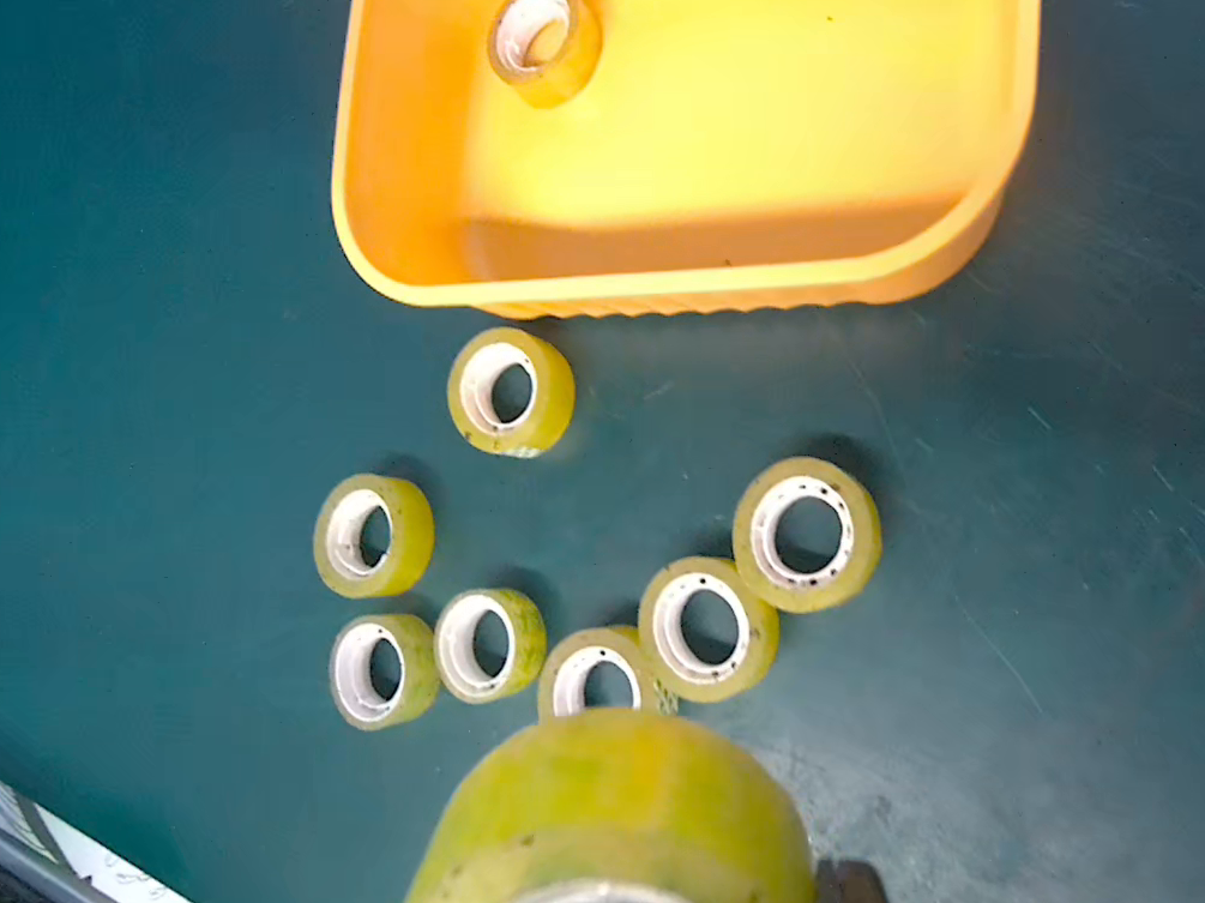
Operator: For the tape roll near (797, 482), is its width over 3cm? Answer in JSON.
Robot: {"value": true}
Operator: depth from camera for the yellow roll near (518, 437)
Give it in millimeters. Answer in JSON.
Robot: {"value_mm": 316}
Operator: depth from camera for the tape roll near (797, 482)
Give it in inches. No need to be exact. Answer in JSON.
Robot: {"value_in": 11}
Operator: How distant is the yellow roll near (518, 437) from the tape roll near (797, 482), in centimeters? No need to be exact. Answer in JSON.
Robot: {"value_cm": 11}
